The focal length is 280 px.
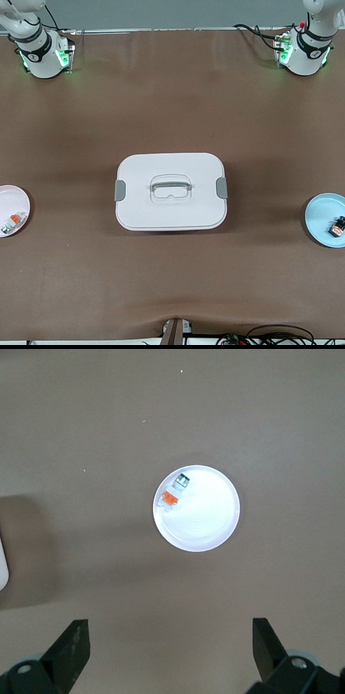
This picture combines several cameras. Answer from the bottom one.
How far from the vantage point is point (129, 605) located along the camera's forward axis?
0.646m

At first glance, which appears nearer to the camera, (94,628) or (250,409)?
(250,409)

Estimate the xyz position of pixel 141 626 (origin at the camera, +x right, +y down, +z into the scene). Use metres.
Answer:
(-0.070, 0.245, 0.650)

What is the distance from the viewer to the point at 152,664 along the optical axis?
2.162 feet

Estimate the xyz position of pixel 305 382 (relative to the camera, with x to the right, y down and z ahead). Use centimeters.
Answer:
(27.4, -28.8, 55.6)

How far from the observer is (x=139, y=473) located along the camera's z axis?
1.999ft

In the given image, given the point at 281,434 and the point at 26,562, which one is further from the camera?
the point at 26,562

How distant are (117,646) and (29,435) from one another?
0.515 meters

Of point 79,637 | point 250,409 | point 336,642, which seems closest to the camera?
point 79,637

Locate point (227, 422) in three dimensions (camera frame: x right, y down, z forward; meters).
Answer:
(0.116, -0.209, 0.580)

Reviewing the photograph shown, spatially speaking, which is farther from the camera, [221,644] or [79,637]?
[221,644]

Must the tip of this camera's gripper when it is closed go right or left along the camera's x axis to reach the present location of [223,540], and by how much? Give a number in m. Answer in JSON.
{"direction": "right", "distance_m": 0.112}

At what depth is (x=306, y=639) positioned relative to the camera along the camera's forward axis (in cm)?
62.0

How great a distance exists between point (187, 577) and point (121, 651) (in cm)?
24.2

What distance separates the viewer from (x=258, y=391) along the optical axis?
0.567 meters

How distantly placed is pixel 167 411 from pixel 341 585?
544mm

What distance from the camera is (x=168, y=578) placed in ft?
2.070

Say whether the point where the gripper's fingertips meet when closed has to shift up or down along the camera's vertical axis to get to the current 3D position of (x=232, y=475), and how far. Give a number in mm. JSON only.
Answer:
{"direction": "up", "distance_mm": 160}

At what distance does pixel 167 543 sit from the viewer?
621 millimetres

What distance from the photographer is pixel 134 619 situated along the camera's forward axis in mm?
649

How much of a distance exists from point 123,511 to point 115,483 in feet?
0.214

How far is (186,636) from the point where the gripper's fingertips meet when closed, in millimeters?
523

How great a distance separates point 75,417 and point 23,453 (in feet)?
0.463

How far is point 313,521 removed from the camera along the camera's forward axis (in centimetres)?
58.9

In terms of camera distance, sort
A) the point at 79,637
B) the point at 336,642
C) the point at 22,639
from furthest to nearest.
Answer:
the point at 22,639 → the point at 336,642 → the point at 79,637

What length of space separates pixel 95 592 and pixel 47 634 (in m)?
0.161

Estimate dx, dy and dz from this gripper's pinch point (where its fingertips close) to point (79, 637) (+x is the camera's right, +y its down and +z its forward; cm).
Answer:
(-4.5, -0.3, -2.5)
